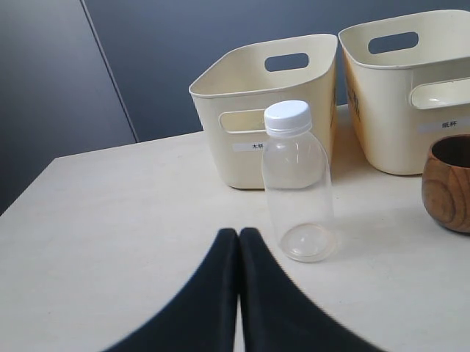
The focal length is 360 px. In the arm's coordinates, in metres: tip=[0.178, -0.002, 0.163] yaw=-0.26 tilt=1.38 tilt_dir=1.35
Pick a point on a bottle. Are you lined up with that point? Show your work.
Bottle: pixel (295, 184)
Spot straight below the gripper: below the picture
Offset right in the picture ≈ 0.035 m
Offset up in the picture ≈ 0.182 m
Picture right, in the arm's axes = (cos(yaw), sin(yaw)) = (cos(-0.26), sin(-0.26)) = (0.966, -0.257)
Picture up, in the arm's axes = (-sin(yaw), cos(yaw)) = (0.257, 0.966)
Move = offset right × picture right + offset up × picture up = 0.035 × (0.966, -0.257) + 0.182 × (0.257, 0.966) = (0.081, 0.167) m
Goal = tip + move = (0.178, -0.002) + (0.081, 0.167) = (0.259, 0.165) m
Length of the move = √(0.081² + 0.167²) = 0.186 m
Lined up (within 0.02 m)? 0.186 ≥ 0.02, so no
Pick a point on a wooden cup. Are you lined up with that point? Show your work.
Wooden cup: pixel (449, 184)
Spot straight below the gripper: below the picture
Offset right in the picture ≈ 0.174 m
Offset up in the picture ≈ 0.187 m
Picture right, in the arm's axes = (cos(yaw), sin(yaw)) = (cos(-0.26), sin(-0.26)) = (0.966, -0.257)
Picture up, in the arm's axes = (-sin(yaw), cos(yaw)) = (0.257, 0.966)
Move = offset right × picture right + offset up × picture up = 0.174 × (0.966, -0.257) + 0.187 × (0.257, 0.966) = (0.216, 0.136) m
Goal = tip + move = (0.178, -0.002) + (0.216, 0.136) = (0.394, 0.134) m
Length of the move = √(0.216² + 0.136²) = 0.255 m
Lined up (within 0.02 m)? 0.255 ≥ 0.02, so no
